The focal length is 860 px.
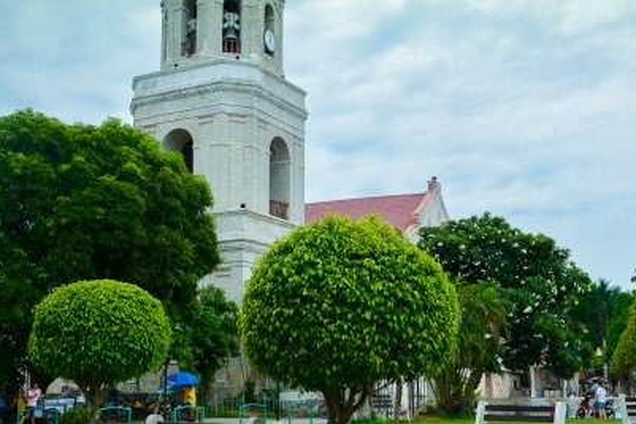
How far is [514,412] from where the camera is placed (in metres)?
16.3

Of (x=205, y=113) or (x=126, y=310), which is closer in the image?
(x=126, y=310)

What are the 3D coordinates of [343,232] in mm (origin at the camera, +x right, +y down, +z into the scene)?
(286, 233, 9643)

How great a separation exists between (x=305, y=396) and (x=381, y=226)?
32059 millimetres

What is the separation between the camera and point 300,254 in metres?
9.44

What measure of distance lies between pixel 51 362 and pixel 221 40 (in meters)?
30.0

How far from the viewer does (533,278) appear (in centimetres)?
3766

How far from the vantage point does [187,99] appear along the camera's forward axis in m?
41.8

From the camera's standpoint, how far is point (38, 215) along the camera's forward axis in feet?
96.0

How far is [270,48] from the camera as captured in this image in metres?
43.3

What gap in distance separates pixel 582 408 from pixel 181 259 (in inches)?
717

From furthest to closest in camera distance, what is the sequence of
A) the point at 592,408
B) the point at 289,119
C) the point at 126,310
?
the point at 289,119 → the point at 592,408 → the point at 126,310

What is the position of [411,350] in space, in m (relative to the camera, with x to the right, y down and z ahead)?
(1.02, 1.50, 9.28)

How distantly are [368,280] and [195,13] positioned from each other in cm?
3587

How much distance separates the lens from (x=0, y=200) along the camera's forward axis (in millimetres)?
29004

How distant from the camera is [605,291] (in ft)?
258

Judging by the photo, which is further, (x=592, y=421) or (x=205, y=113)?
(x=205, y=113)

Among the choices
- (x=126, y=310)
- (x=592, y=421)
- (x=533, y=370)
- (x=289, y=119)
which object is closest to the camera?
(x=126, y=310)

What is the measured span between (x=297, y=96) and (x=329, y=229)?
35.9m

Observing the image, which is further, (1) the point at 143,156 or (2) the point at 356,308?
(1) the point at 143,156

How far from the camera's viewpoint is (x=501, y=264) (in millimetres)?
38115

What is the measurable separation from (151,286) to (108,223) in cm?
263

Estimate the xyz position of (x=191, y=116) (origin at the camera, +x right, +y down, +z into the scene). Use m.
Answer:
(-6.06, -4.54, 41.70)
